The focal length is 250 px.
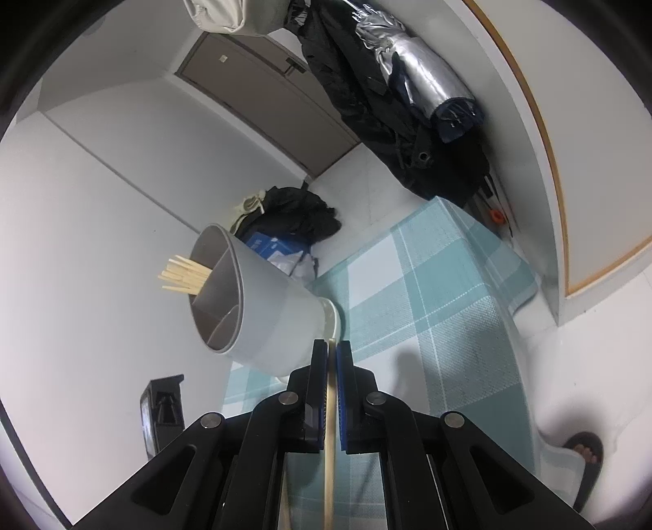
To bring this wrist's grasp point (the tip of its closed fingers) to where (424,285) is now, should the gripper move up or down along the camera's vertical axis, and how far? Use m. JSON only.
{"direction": "up", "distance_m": 0.034}

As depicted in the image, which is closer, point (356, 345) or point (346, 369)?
point (346, 369)

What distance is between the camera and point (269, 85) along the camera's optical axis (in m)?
1.72

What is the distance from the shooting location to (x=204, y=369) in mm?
1017

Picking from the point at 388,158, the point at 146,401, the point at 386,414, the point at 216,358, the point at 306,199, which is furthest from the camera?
the point at 306,199

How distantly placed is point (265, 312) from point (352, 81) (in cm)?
32.8

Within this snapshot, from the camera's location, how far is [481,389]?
13.0cm

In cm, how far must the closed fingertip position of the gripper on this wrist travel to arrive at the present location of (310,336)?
11.7

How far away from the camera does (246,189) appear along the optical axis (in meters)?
1.77

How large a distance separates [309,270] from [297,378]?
1.20 meters

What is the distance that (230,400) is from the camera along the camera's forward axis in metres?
0.37

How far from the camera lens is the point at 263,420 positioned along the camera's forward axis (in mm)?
67

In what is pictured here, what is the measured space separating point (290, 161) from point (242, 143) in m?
0.55

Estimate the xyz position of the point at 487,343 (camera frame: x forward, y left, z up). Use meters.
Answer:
(0.145, -0.105, -0.041)

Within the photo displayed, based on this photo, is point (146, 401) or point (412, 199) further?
point (412, 199)

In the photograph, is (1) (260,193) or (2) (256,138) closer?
(1) (260,193)

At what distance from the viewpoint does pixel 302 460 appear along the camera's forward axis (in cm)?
19.8

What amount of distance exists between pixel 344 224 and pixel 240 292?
1265 mm

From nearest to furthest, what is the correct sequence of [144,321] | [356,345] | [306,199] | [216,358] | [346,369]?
[346,369]
[356,345]
[144,321]
[216,358]
[306,199]

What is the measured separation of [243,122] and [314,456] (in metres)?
2.64

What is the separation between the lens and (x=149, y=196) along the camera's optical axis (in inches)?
43.46

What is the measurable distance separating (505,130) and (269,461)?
0.35 m

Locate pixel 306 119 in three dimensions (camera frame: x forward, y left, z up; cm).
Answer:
(201.7, 25.5, 155.2)

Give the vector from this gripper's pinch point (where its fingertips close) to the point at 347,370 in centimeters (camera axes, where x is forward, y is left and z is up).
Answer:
(-3.5, -0.4, 0.2)

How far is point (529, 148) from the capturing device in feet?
0.56

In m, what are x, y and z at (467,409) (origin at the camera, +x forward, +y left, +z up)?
(0.130, -0.086, -0.081)

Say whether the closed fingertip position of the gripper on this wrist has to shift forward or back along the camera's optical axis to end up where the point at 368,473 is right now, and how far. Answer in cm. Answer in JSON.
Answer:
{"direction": "forward", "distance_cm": 2.0}
